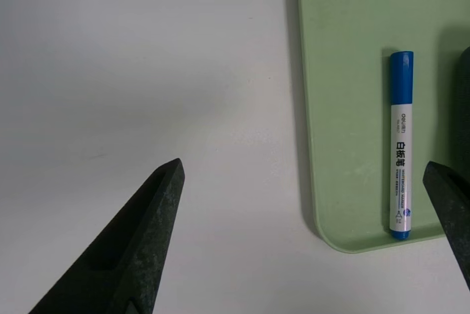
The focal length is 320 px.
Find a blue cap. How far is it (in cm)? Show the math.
Position in the image: (402, 62)
Edge pixels: (401, 51), (401, 104)
Size in pixels = 104 − 51 = 53 px
Actual size ≈ 3.8 cm
Distance = focal length × actual size ÷ size in pixels = 320 × 3.8 ÷ 53 = 22.9 cm
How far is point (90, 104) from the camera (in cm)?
21.1
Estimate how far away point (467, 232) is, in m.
0.095
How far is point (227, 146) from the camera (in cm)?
23.4
